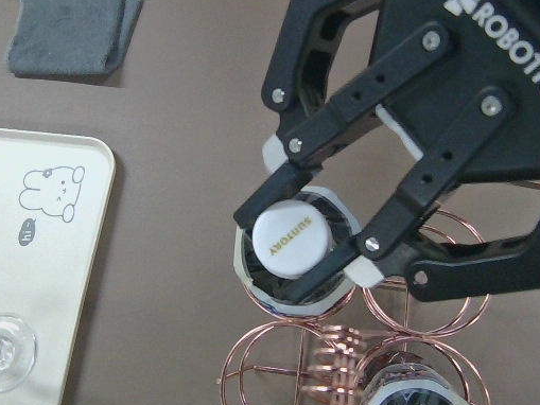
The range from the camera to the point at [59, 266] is 48.6 cm.
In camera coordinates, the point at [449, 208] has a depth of 46.6 cm.
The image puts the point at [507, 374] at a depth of 42.2 cm.
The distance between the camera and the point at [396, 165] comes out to 48.2 cm.
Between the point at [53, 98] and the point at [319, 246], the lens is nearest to the point at [319, 246].
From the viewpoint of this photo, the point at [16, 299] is 48.1 cm away.
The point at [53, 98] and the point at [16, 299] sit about 21.6 cm from each other.
